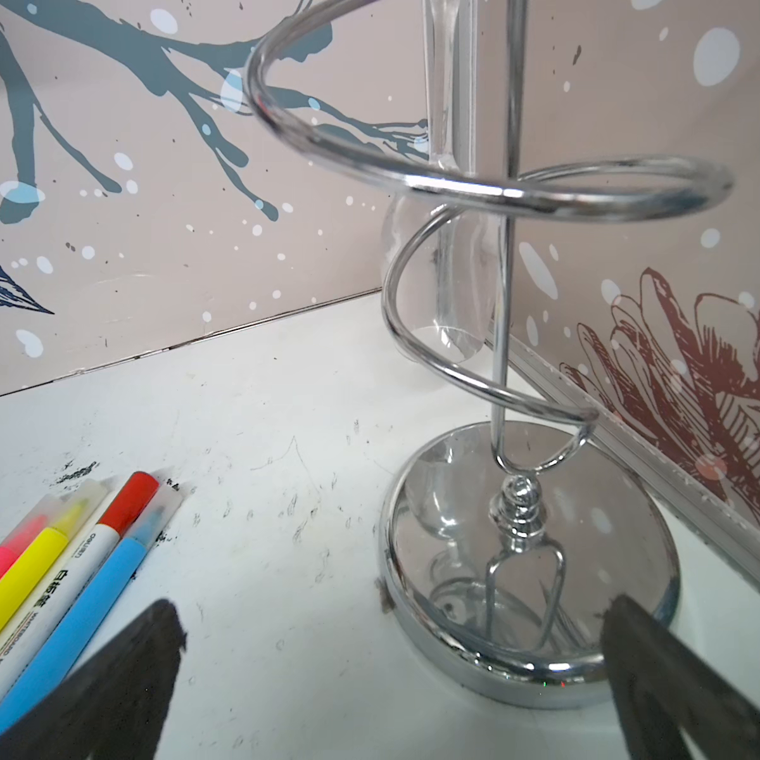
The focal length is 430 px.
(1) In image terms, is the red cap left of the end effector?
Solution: Yes
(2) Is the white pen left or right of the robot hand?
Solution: Left
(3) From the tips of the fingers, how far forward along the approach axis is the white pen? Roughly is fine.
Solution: Approximately 84 mm
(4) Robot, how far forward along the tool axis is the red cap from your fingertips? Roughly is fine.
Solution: Approximately 140 mm
